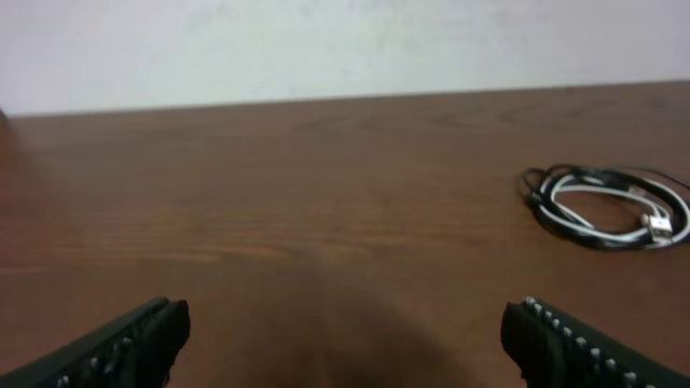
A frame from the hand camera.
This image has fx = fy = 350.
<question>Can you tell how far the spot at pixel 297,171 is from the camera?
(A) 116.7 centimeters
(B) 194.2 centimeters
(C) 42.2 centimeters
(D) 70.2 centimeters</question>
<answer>C</answer>
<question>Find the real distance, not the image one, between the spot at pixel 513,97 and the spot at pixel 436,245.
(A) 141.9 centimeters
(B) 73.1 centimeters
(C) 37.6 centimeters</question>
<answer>C</answer>
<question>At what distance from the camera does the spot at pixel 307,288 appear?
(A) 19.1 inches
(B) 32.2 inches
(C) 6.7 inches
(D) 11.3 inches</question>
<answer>D</answer>
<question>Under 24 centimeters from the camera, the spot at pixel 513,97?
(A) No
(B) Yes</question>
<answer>A</answer>
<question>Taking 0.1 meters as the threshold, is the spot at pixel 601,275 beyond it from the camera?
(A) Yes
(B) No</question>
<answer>A</answer>
